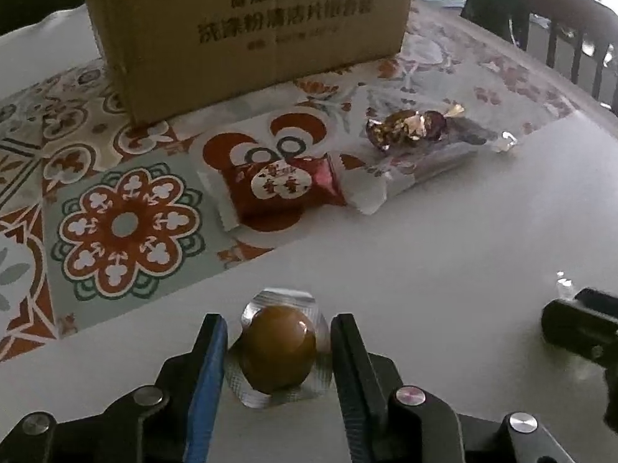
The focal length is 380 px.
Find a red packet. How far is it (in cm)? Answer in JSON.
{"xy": [298, 183], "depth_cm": 16.8}
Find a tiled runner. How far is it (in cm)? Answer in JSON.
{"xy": [38, 219], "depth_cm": 18.4}
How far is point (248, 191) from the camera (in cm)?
16.8
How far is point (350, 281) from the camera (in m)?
0.156
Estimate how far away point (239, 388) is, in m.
0.116
